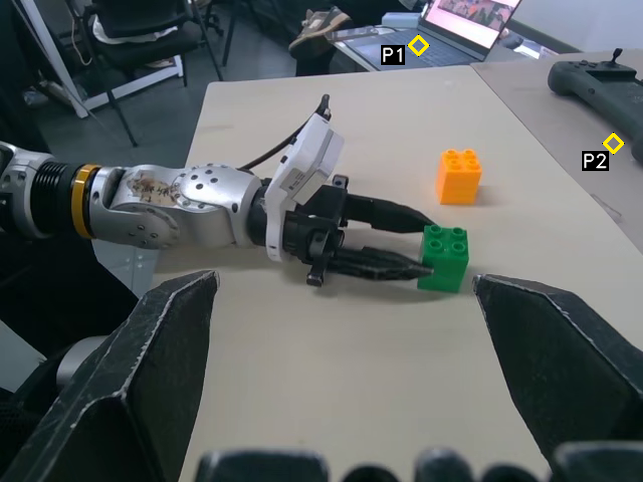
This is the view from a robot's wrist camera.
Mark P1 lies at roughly 102.8 cm from the camera.
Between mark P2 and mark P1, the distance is 72.7 cm.
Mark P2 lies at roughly 42.5 cm from the camera.
